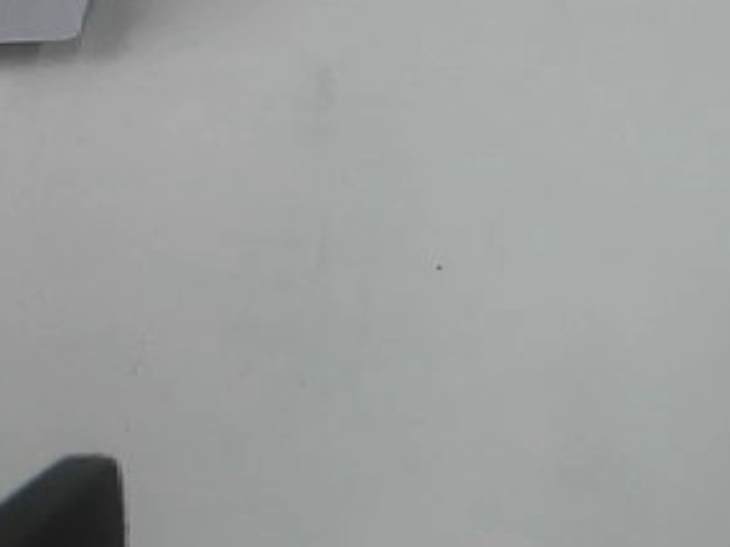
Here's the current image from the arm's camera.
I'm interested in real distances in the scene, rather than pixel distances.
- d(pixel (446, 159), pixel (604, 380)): 0.114 meters
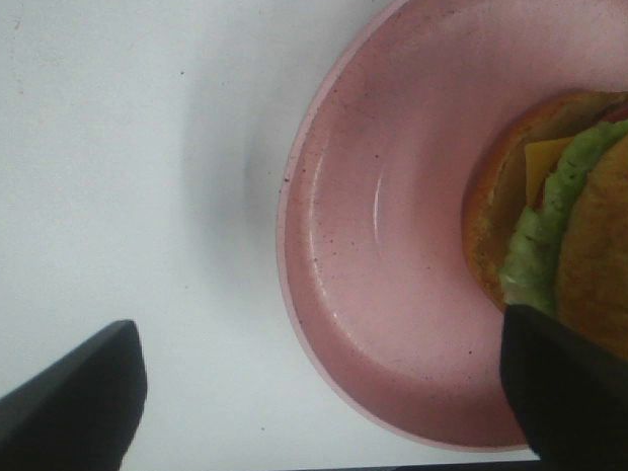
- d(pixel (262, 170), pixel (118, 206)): 0.053 meters
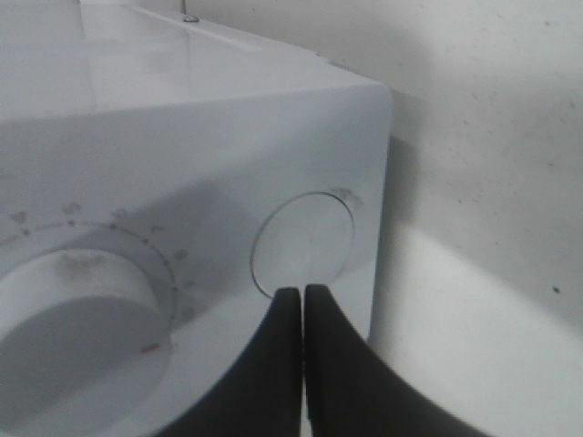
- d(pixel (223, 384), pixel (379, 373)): 0.027 meters
